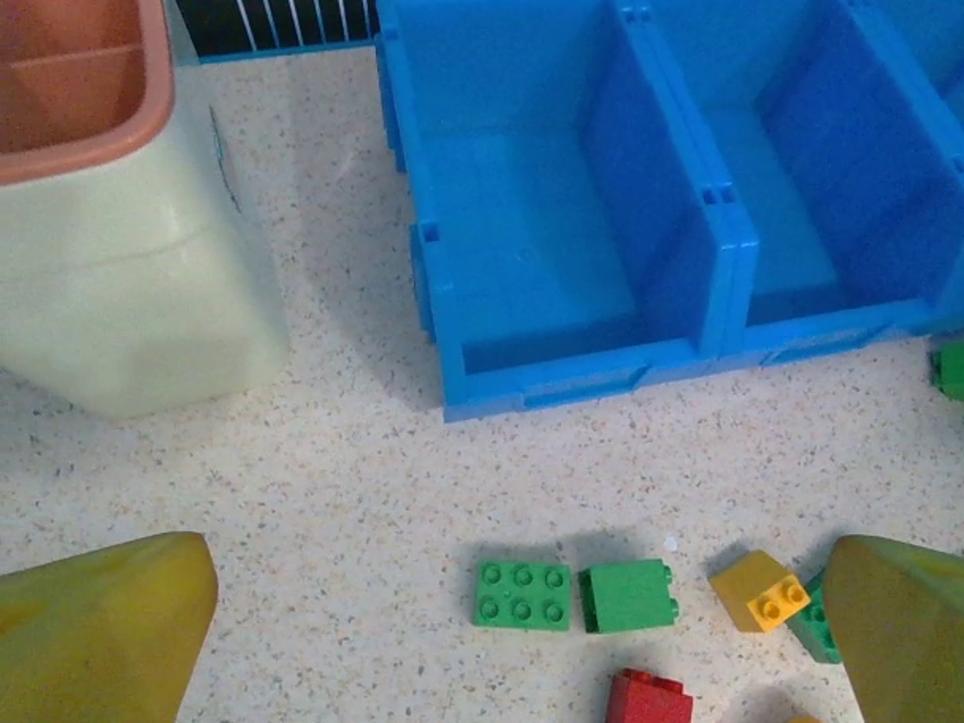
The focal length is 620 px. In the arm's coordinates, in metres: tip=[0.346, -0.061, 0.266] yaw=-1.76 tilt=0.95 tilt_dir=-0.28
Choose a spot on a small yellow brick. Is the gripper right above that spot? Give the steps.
Small yellow brick: at (758, 589)
Going straight down, the gripper lands at: (460, 627)
Error right in the image ≈ 0.152 m
Error up in the image ≈ 0.019 m
Image right, in the arm's axes = (cos(yaw), sin(yaw)) = (cos(-1.76), sin(-1.76)) = (-0.188, -0.982)
Image up, in the arm's axes = (-sin(yaw), cos(yaw)) = (0.982, -0.188)
Move = error right × image right + error up × image up = 0.152 × (-0.188, -0.982) + 0.019 × (0.982, -0.188) = (-0.010, -0.153) m
Goal = tip + move = (0.346, -0.061) + (-0.010, -0.153) = (0.336, -0.214) m
Distance to move = √((-0.010)² + (-0.153)²) = 0.153 m
Lined up (within 0.02 m)? 0.153 ≥ 0.02, so no
